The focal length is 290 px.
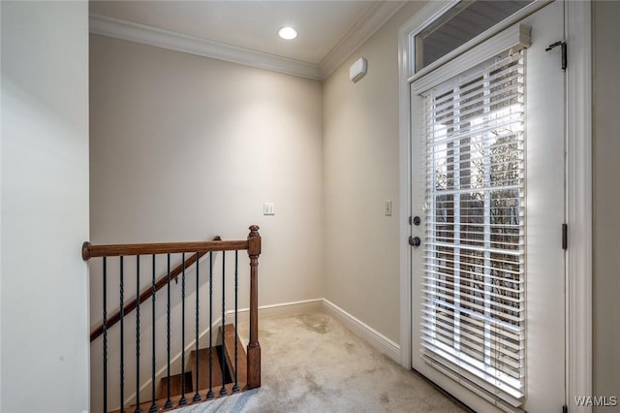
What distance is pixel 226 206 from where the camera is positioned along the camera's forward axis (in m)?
2.85

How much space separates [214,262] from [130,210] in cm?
85

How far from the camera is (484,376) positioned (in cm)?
150

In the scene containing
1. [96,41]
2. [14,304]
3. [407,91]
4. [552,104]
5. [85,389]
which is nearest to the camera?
[14,304]

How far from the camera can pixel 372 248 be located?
7.95ft

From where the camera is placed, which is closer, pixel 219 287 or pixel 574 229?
pixel 574 229

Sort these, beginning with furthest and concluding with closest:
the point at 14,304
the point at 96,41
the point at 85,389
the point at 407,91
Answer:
1. the point at 96,41
2. the point at 407,91
3. the point at 85,389
4. the point at 14,304

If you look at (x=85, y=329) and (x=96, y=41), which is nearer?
(x=85, y=329)

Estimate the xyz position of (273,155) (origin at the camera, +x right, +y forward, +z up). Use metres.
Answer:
(-0.38, 3.04, 0.53)

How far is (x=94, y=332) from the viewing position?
2.38 metres

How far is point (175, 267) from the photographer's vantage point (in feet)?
8.72

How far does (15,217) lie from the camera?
3.53ft

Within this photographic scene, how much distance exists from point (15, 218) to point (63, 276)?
15.9 inches

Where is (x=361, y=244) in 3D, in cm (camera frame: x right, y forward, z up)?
(45, 257, -34)

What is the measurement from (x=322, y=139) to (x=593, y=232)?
97.9 inches

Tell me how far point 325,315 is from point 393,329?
106 centimetres

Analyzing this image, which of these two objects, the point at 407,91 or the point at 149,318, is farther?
the point at 149,318

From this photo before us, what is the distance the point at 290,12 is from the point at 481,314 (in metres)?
2.47

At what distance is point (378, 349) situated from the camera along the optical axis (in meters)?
2.28

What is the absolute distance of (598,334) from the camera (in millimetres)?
1111

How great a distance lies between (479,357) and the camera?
5.07 ft

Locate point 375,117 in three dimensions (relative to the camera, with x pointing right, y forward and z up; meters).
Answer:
(0.53, 2.38, 0.72)

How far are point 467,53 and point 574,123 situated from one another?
2.23 feet
